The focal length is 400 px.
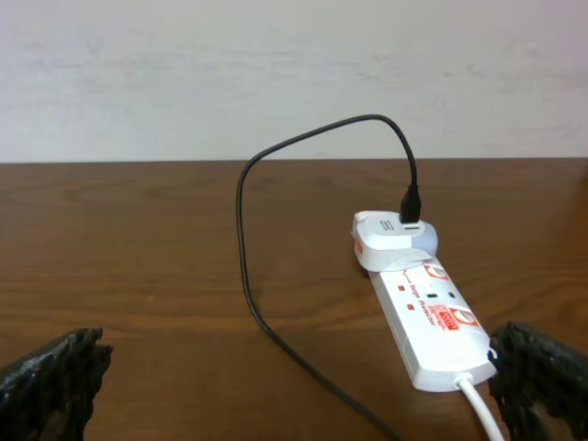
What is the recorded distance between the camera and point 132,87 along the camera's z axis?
549 millimetres

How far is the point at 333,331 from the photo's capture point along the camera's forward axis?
0.319m

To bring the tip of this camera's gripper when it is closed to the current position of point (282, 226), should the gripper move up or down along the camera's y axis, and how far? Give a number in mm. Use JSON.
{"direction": "up", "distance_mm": 28}

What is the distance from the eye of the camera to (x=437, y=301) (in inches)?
12.44

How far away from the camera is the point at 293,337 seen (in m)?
0.314

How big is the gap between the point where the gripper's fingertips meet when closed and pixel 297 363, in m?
0.210

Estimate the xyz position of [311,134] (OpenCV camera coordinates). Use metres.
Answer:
(0.026, -0.128, 0.588)

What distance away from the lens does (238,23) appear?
52.0 cm

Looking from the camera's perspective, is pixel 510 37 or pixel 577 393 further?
pixel 510 37

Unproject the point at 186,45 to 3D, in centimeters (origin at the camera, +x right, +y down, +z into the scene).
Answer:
(-14.4, -23.4, 52.8)

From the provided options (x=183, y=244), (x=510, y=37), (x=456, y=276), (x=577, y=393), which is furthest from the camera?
(x=510, y=37)

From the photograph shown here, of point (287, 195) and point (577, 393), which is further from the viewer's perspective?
point (287, 195)

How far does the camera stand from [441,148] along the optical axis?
2.097ft

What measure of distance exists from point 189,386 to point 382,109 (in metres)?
0.476

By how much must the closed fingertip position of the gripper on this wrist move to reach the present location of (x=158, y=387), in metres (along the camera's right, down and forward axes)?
(-0.092, 0.081, 0.178)

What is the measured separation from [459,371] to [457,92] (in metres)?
0.459

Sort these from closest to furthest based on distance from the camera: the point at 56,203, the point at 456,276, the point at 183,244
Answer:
the point at 456,276 < the point at 183,244 < the point at 56,203

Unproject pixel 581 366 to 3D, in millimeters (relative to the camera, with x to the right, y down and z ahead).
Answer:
(49, 25, 68)

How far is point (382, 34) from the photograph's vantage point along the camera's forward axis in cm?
54.3

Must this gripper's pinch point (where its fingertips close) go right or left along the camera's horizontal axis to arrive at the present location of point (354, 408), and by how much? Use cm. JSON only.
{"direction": "right", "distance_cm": 4.1}

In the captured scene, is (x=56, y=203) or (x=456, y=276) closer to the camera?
(x=456, y=276)

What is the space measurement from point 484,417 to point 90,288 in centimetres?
32.9

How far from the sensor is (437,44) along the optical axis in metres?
0.555

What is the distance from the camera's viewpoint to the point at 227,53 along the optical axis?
537 millimetres

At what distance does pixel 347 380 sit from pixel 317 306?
0.075 metres

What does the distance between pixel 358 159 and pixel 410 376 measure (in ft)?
1.289

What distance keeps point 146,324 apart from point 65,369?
0.256 m
